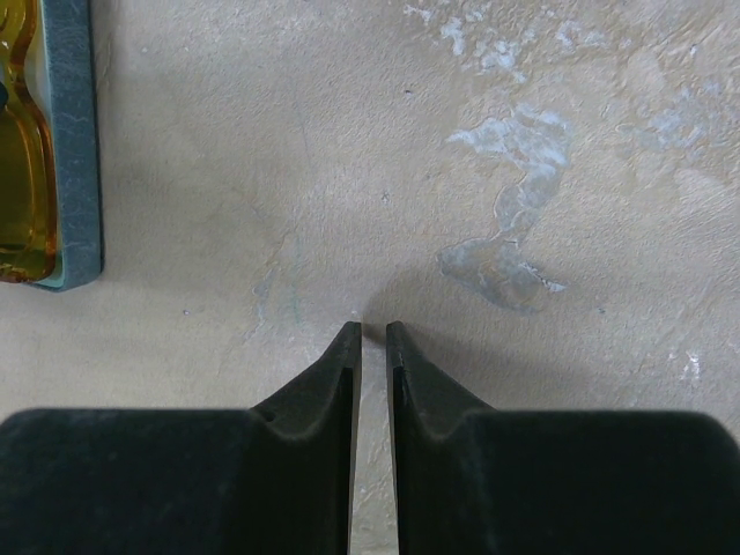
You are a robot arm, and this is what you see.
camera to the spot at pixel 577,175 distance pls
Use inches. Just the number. 4.9
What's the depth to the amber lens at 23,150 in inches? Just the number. 6.4
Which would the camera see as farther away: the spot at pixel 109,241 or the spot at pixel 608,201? spot at pixel 109,241
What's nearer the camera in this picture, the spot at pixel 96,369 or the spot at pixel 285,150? spot at pixel 285,150
